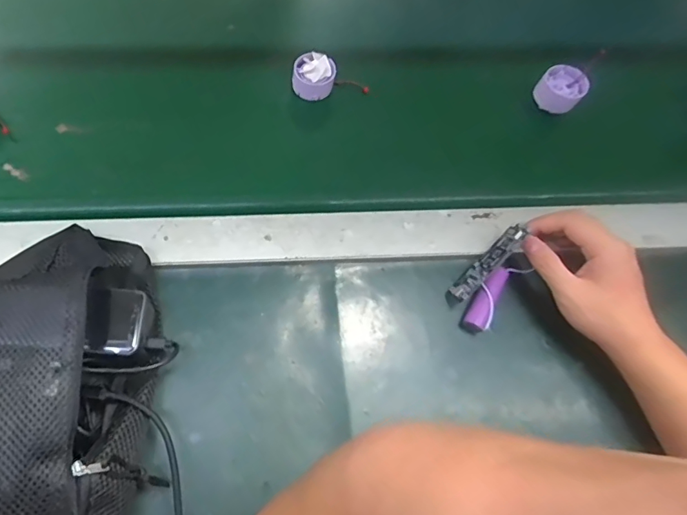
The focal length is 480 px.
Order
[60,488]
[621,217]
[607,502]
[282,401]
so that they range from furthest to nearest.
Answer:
[621,217] > [282,401] > [60,488] > [607,502]

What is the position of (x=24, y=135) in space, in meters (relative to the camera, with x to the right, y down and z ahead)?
(-0.340, -0.130, 0.458)

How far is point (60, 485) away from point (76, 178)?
28.8cm

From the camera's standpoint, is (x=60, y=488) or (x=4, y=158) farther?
(x=4, y=158)

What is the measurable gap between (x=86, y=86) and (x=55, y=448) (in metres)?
0.38

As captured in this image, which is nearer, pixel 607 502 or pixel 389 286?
pixel 607 502

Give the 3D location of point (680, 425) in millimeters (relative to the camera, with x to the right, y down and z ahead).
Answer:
(260, 131, 435)

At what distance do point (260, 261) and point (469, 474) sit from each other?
34.4cm

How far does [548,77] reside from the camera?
0.56m

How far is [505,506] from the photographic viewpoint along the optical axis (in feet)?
0.41

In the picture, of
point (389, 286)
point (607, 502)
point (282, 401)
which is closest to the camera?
point (607, 502)

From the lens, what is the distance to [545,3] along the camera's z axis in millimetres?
800

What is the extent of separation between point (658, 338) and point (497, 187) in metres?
0.27

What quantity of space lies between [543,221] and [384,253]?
0.14 meters

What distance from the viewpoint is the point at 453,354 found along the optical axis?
1.499 ft

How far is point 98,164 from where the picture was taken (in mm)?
460

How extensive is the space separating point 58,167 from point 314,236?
0.27m

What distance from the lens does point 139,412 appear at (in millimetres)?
364

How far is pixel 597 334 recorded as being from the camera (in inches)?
17.70

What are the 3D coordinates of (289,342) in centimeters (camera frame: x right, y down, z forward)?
(-5.2, 7.6, 43.5)

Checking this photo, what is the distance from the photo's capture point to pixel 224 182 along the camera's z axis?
0.49 m

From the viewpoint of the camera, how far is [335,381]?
432 millimetres

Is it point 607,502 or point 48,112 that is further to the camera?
point 48,112
